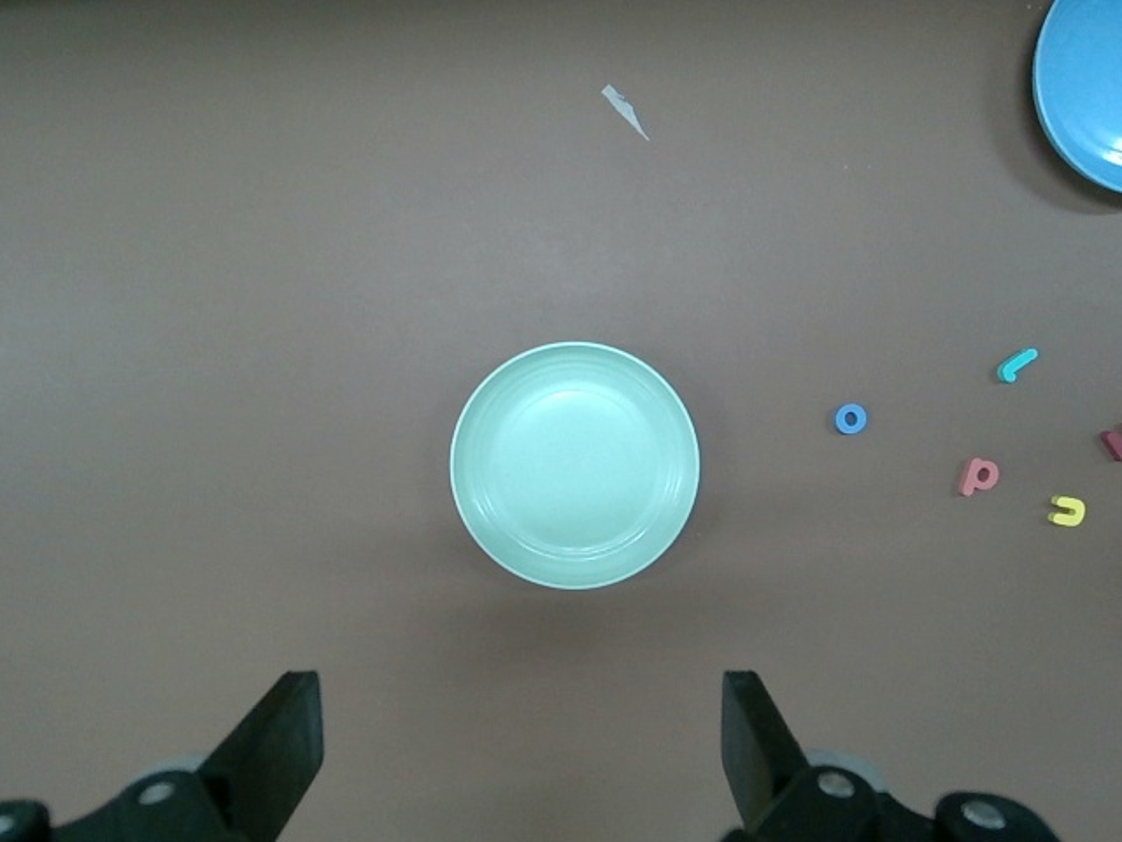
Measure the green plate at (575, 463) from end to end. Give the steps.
Physical size ≈ 19.8 cm
Endpoints: (449, 465), (700, 465)
Apparent size = 700 - 449 = 251 px
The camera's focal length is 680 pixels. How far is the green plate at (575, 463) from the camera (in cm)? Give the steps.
Depth = focal length * physical size / apparent size = 680 * 19.8 / 251 = 53.6 cm
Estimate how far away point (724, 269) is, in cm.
54.9
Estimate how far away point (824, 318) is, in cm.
55.1
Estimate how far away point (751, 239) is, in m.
0.546
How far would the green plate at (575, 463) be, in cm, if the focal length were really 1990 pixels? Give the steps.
Depth = focal length * physical size / apparent size = 1990 * 19.8 / 251 = 157.0 cm
